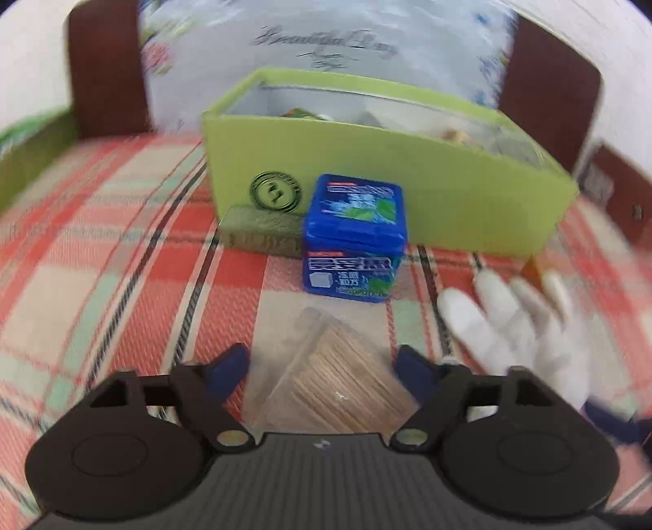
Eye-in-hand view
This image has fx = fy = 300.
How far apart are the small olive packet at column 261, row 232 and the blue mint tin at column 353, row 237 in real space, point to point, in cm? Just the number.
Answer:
6.8
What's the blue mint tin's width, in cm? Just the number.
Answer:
5.3
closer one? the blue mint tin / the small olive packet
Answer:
blue mint tin
